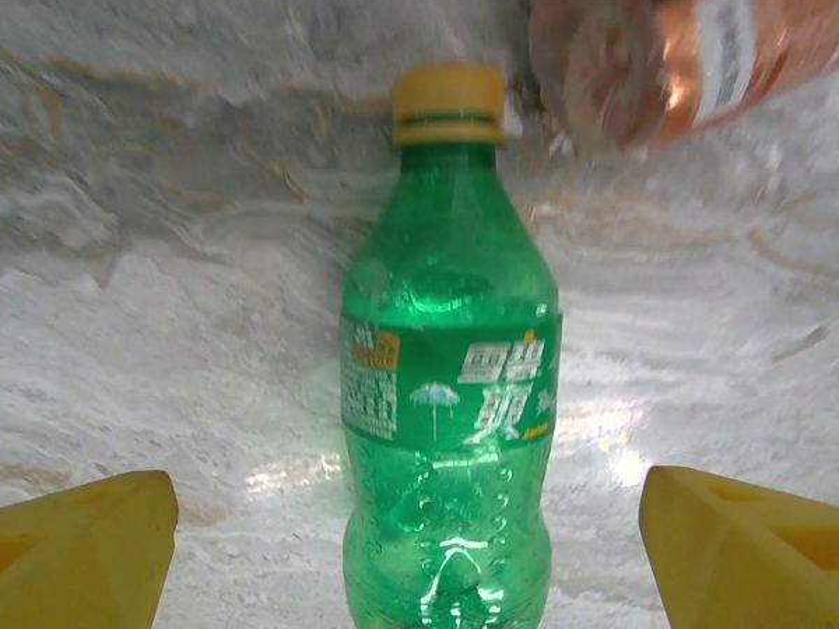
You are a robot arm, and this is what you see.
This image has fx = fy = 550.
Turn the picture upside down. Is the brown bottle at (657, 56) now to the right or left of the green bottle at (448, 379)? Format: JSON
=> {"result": "left"}
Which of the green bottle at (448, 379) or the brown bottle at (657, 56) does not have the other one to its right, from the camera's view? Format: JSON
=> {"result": "the brown bottle"}
